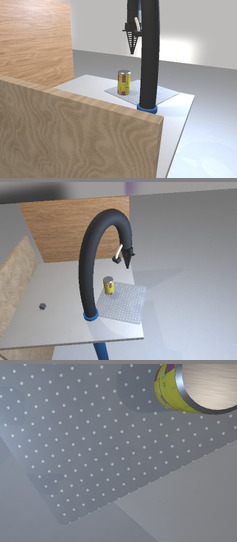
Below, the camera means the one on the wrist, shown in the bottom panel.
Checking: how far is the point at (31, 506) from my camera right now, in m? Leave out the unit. 1.141
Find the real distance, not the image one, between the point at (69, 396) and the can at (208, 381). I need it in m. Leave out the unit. 0.181
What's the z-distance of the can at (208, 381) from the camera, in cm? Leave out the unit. 16.2
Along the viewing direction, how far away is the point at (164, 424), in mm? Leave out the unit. 291
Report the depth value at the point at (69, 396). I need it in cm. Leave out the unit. 28.5
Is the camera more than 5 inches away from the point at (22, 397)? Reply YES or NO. YES.
